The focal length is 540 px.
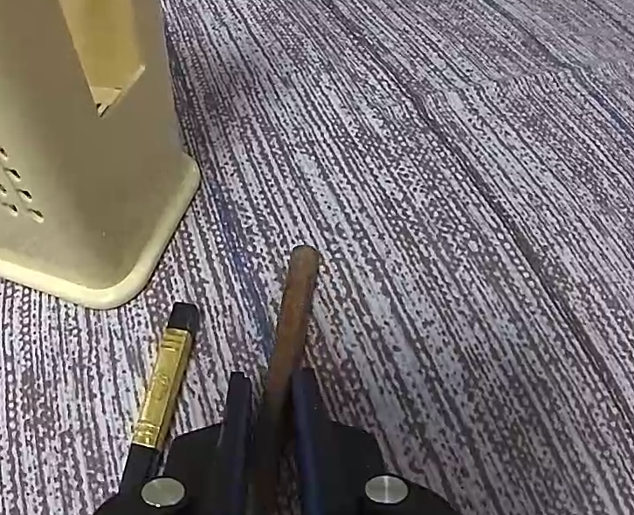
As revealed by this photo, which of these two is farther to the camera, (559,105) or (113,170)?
(559,105)

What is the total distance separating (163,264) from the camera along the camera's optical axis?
0.155 m

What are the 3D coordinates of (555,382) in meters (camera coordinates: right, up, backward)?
(0.064, -0.033, -0.131)

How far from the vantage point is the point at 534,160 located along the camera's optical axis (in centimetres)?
18.1

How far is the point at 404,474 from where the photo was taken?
11.9 centimetres

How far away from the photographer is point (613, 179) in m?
0.175

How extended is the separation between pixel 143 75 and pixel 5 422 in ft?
0.329

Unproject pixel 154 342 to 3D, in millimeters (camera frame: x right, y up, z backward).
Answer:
(-44, -23, -139)

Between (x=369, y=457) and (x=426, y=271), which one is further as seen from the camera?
(x=426, y=271)

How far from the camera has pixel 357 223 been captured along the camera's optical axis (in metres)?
0.163

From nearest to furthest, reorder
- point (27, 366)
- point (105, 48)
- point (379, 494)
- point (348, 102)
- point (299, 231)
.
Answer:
point (379, 494)
point (105, 48)
point (27, 366)
point (299, 231)
point (348, 102)

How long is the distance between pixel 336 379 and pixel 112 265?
0.068 m

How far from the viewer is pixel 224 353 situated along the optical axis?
13.8 cm

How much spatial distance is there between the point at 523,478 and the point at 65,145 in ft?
0.430

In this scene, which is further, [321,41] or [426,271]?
[321,41]

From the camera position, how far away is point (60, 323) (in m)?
0.142

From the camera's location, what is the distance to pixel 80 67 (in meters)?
0.102

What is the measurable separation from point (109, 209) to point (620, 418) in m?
0.146

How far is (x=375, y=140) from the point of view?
186mm

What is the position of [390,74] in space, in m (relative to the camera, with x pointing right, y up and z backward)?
(0.031, 0.075, -0.210)

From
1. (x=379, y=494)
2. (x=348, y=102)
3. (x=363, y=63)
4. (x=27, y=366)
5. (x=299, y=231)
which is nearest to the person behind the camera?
(x=379, y=494)

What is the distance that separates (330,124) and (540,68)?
0.105m

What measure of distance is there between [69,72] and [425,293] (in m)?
0.107
